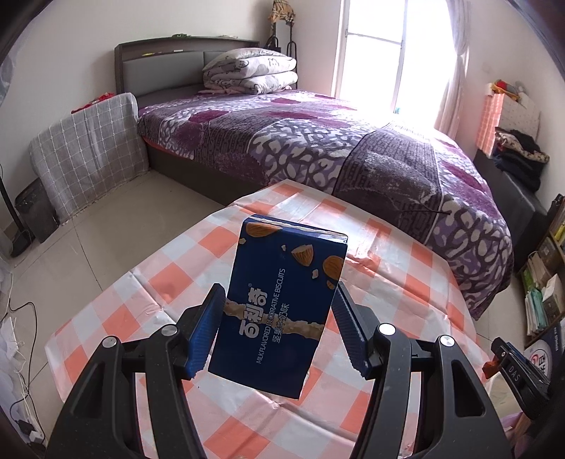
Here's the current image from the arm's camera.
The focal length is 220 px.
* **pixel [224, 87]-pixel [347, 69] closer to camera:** pixel [224, 87]
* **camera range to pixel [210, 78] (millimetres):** 1367
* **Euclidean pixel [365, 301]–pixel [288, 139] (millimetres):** 468
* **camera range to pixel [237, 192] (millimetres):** 758
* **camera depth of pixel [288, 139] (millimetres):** 570
